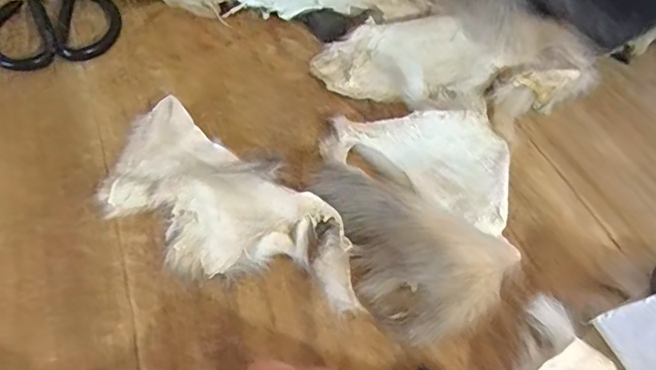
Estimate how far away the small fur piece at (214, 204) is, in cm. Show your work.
Edges: (121, 153), (365, 310)
Physical size ≈ 18.9 cm
Size in the image = √((365 − 121)² + (310 − 153)²) = 290 px
Focal length ≈ 510 px
Distance from the camera = focal length × physical size ÷ size in the image = 510 × 18.9 ÷ 290 = 33.2 cm
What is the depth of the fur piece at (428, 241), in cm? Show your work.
Edges: (416, 111), (416, 345)
Physical size ≈ 14.5 cm
Size in the image = 345 − 111 = 234 px
Distance from the camera = focal length × physical size ÷ size in the image = 510 × 14.5 ÷ 234 = 31.6 cm
